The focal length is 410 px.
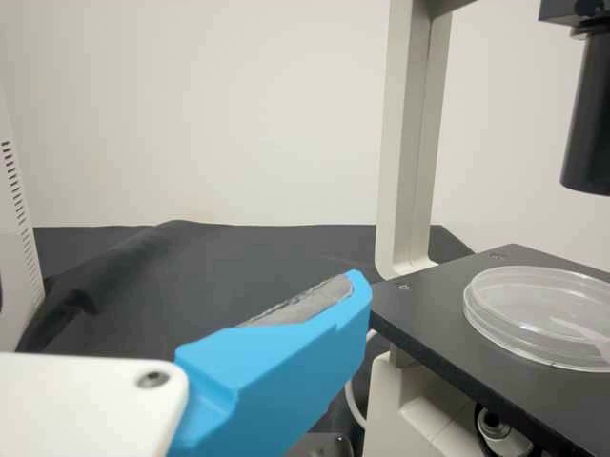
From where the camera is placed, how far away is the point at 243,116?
73.3cm

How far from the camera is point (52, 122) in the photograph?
2.444ft

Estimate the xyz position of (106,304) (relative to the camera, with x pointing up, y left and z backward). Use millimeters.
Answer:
(-91, 235, -505)

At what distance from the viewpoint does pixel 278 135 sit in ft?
2.431

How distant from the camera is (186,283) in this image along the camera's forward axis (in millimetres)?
543

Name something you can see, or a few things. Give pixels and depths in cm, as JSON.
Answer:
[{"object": "petri dish", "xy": [538, 314], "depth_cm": 21.6}, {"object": "stage", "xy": [428, 310], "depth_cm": 23.7}]

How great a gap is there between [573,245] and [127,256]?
0.784 metres

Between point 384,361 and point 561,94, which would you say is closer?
point 384,361

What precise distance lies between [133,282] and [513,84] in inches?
26.15

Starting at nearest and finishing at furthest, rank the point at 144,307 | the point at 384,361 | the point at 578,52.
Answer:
the point at 384,361
the point at 144,307
the point at 578,52

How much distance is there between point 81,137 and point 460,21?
673 mm

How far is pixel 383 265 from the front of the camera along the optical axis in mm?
318

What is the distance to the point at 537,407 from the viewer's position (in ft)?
0.556

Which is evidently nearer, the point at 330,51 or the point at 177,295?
the point at 177,295

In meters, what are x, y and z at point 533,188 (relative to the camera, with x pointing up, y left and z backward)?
(0.074, -0.417, -0.752)

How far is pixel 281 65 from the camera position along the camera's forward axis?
0.702 m

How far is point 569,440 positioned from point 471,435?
0.101 metres

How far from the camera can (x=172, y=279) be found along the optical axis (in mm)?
552
